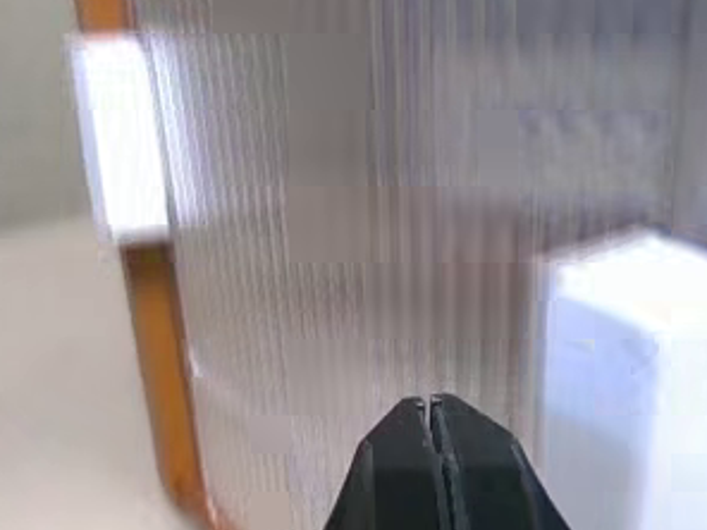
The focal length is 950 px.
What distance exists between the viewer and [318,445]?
230 millimetres

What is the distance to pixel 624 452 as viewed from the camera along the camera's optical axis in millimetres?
103

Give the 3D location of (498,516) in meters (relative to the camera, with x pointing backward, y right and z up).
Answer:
(-0.081, 0.013, -0.022)

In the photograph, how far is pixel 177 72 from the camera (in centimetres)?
27.2

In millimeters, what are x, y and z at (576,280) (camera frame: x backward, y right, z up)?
(-107, 25, -2)

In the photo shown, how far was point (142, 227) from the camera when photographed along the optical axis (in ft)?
1.000

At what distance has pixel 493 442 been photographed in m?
0.094

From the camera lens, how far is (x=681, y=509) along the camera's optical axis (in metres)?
0.107

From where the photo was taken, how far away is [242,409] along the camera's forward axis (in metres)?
0.295

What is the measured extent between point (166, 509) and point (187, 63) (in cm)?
19.0

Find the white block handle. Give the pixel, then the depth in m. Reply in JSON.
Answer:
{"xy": [643, 430], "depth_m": 0.101}

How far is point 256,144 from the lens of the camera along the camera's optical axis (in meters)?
0.234
